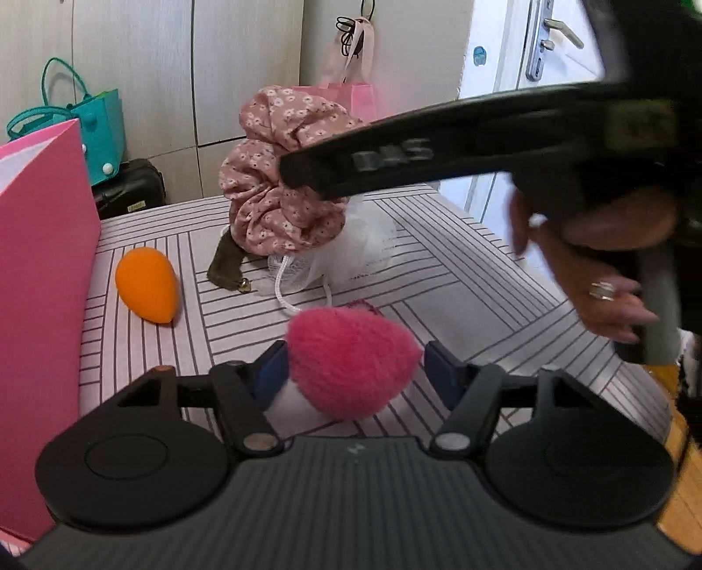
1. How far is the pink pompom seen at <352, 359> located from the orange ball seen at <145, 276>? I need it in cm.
12.7 centimeters
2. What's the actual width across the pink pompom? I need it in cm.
5.6 centimeters
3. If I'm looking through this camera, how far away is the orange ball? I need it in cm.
16.0 centimeters
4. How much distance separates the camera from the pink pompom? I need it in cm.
13.0 centimeters
